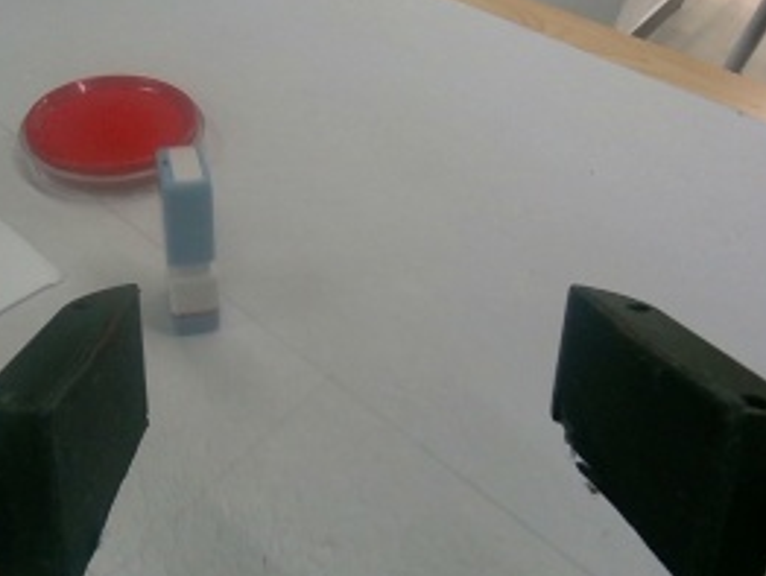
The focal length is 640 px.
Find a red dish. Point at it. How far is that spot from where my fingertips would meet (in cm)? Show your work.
Where the fingertips would meet: pixel (344, 328), depth ≈ 11.2 cm
Red dish: pixel (103, 121), depth ≈ 28.5 cm
Ahead = object depth - fingertip depth = 28.5 - 11.2 = 17.3 cm
Right of the fingertips ≈ -9.4 cm
Down from the fingertips ≈ -8.3 cm
Straight-line distance = √(ahead² + right² + down²) = √(17.3² + (-9.4)² + (-8.3)²) = 21.4 cm
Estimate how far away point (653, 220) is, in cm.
27.9
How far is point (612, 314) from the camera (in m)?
0.085
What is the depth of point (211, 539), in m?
0.173
